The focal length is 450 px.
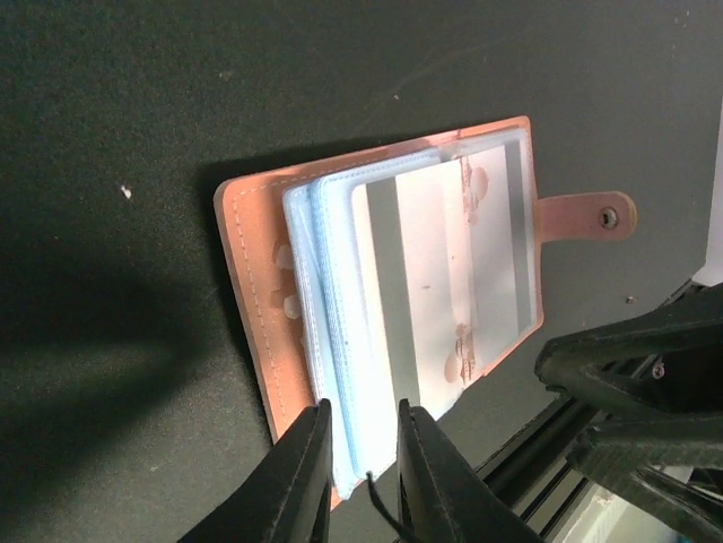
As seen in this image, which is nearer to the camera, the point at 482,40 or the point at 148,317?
the point at 148,317

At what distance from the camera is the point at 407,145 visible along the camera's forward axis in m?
0.147

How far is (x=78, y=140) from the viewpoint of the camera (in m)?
0.084

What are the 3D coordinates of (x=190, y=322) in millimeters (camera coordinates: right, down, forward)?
(-40, 11, 103)

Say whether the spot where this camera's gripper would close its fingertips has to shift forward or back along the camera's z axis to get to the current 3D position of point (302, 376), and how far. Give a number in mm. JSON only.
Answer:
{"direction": "forward", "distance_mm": 25}

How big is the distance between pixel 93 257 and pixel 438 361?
114 mm

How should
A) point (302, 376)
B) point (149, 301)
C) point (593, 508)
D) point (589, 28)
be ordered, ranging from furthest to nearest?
1. point (593, 508)
2. point (589, 28)
3. point (302, 376)
4. point (149, 301)

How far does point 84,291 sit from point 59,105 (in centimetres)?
3.5

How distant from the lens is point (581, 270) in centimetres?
27.2

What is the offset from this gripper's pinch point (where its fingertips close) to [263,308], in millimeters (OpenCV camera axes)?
(-25, -25, 16)

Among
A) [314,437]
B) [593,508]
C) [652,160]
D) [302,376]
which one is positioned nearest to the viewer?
[314,437]

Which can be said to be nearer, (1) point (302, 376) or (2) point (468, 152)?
(1) point (302, 376)

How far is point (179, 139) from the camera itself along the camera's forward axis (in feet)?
0.318

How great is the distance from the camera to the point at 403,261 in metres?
0.137

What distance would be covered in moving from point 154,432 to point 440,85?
140 mm

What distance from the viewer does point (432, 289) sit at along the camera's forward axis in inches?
5.92

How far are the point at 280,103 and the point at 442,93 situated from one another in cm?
7.0

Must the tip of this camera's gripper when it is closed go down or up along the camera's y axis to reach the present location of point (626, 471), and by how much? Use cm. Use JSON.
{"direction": "down", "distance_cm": 2.2}

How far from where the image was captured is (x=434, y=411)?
0.161 m

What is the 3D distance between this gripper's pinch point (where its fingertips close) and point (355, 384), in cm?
3.4

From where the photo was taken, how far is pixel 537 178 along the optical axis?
0.217m

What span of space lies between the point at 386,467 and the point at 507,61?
0.168m

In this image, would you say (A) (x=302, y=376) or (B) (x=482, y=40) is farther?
(B) (x=482, y=40)

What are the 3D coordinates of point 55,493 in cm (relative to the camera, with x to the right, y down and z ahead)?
(-6.1, 4.3, 8.7)

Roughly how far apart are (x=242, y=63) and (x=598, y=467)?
142mm

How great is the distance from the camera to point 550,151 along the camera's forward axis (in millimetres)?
225

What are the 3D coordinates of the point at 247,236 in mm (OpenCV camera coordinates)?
(-27, -9, 105)
